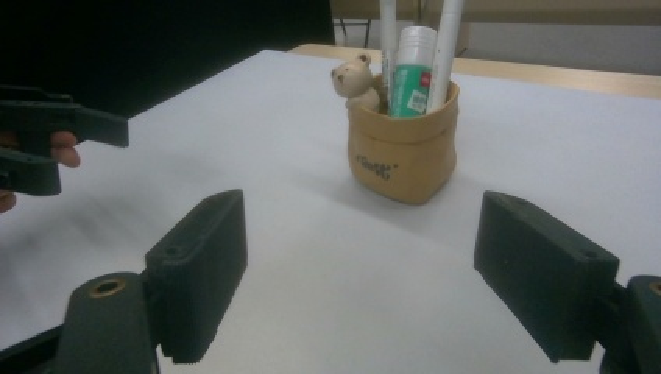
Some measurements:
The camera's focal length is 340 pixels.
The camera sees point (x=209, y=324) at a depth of 7.2 cm.
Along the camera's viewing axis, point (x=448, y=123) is 22.4 cm out.
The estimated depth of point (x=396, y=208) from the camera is 26.3 cm.
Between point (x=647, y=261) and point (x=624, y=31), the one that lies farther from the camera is point (x=624, y=31).
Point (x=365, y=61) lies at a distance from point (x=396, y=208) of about 11.0 cm.
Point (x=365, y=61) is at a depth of 22.6 cm.
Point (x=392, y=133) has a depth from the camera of 22.3 cm.
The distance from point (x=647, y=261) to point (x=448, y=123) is 13.8 cm.
